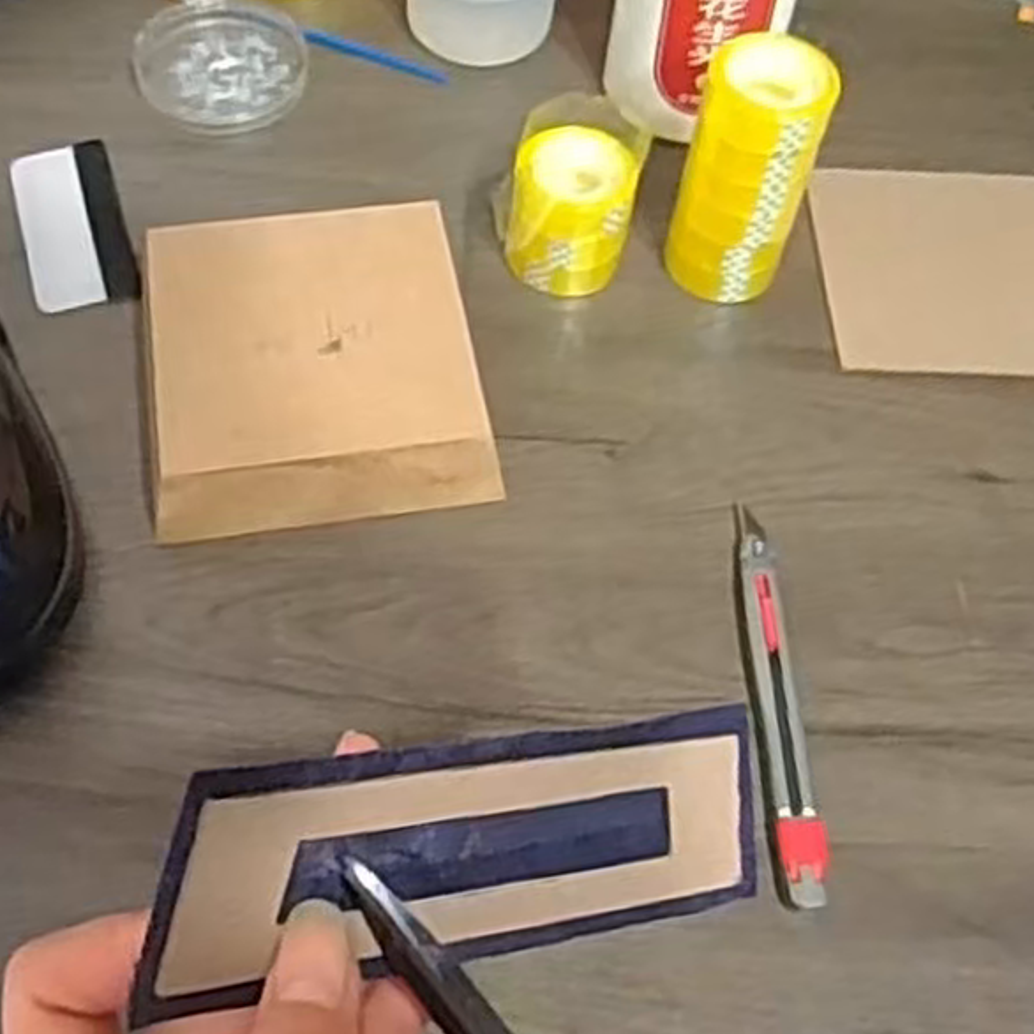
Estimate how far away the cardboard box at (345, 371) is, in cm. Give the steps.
Edges: (145, 394), (474, 349)
Physical span parallel to the image plane ~ 13.7 cm
Span in pixels = sqrt((474 - 145)**2 + (394 - 349)**2) = 332 px
Focal length ~ 1280 px
Distance = focal length * physical span / span in pixels = 1280 * 13.7 / 332 = 52.8 cm
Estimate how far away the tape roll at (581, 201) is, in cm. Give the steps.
Edges: (569, 122), (569, 302)
Physical span parallel to the image plane ~ 8.0 cm
Span in pixels = 302 - 122 = 180 px
Distance = focal length * physical span / span in pixels = 1280 * 8.0 / 180 = 56.9 cm
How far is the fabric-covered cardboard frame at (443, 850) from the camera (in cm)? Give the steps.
Edges: (152, 908), (756, 793)
Physical span parallel to the image plane ~ 12.6 cm
Span in pixels = sqrt((756 - 152)**2 + (908 - 793)**2) = 615 px
Distance = focal length * physical span / span in pixels = 1280 * 12.6 / 615 = 26.2 cm
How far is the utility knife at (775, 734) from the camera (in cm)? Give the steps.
Edges: (744, 508), (811, 912)
Physical span parallel to the image plane ~ 14.9 cm
Span in pixels = sqrt((811 - 744)**2 + (912 - 508)**2) = 410 px
Distance = focal length * physical span / span in pixels = 1280 * 14.9 / 410 = 46.5 cm
